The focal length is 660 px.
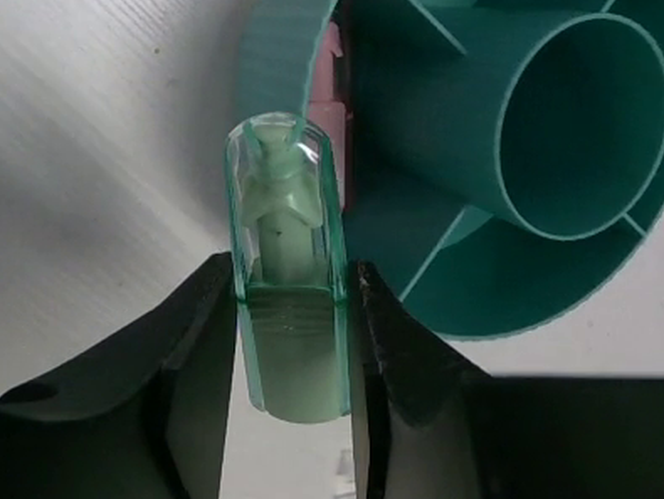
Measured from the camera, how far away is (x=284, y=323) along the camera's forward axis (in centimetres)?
15.0

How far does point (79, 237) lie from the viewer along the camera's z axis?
9.77 inches

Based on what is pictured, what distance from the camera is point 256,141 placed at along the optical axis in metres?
0.141

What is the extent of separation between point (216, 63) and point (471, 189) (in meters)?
0.117

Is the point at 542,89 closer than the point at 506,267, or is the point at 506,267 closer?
the point at 542,89

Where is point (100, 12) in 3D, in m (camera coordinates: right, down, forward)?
(-0.082, -0.083, 0.224)

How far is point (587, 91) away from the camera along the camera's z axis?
20.2 centimetres

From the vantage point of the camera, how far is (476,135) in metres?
0.171

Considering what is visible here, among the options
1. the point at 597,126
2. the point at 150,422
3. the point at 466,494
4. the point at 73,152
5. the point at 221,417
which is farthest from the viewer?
the point at 73,152

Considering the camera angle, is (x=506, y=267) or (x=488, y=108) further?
(x=506, y=267)

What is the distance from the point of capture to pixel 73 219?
24.5 centimetres

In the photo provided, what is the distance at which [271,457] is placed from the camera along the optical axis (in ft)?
1.050

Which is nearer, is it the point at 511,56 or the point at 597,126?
the point at 511,56

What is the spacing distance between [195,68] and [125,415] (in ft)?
0.651

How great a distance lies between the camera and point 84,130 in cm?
23.5

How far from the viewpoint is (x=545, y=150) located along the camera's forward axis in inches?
8.54

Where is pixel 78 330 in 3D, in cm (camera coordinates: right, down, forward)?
(-10.0, 3.2, 26.0)

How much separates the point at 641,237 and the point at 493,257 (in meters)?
0.053

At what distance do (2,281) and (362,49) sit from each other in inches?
6.15

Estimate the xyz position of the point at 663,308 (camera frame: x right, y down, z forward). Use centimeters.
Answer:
(19.9, 3.5, 40.4)

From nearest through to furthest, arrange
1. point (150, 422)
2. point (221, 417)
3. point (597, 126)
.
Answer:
point (150, 422) → point (221, 417) → point (597, 126)

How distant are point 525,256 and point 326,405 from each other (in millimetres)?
125
